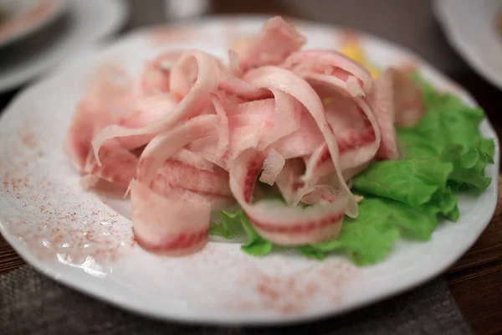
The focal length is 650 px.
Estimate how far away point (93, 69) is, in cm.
38.0
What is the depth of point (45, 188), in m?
0.29
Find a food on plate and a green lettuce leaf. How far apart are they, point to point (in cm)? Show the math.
Food on plate: pixel (279, 147), depth: about 27.5 cm
Green lettuce leaf: pixel (401, 187), depth: about 27.7 cm
Offset across the image: about 5.4 cm
Depth offset = 27.7 - 27.5 = 0.2 cm
Distance = sqrt(offset across the image^2 + depth offset^2) = sqrt(5.4^2 + 0.2^2) = 5.4 cm
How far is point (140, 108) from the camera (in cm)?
29.7
